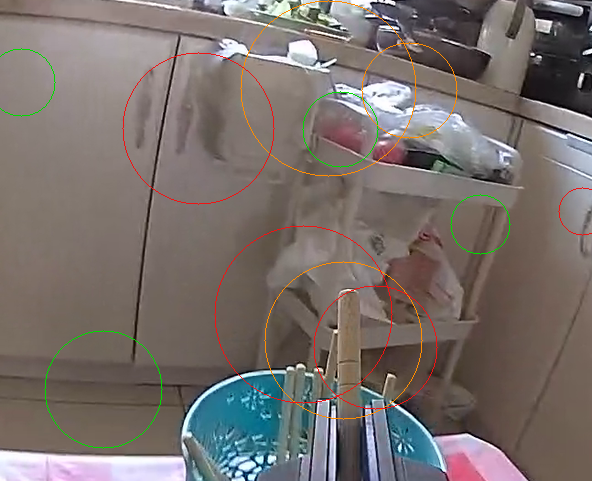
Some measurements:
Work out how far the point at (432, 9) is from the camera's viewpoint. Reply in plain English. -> From the look of it, the point at (432, 9) is 127.8 centimetres from the camera.
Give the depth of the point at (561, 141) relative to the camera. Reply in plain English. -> The point at (561, 141) sits 104.3 centimetres from the camera.
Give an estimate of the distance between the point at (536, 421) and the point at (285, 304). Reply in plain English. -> The point at (285, 304) lies at a distance from the point at (536, 421) of about 56.7 centimetres.
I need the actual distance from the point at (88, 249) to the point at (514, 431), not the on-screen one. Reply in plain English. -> The point at (88, 249) and the point at (514, 431) sit about 93.9 centimetres from each other.
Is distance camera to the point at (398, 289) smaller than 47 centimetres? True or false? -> false
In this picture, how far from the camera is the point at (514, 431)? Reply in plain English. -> The camera sees the point at (514, 431) at a depth of 108.0 centimetres.
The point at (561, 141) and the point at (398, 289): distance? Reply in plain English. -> The real-world distance between the point at (561, 141) and the point at (398, 289) is approximately 45.6 centimetres.
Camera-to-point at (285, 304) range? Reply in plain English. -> The point at (285, 304) lies at roughly 99.4 centimetres from the camera.
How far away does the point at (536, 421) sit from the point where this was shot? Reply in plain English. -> The point at (536, 421) has a depth from the camera of 102.7 centimetres.
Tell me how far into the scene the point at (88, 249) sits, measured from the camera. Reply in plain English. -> The range from the camera to the point at (88, 249) is 101.8 centimetres.
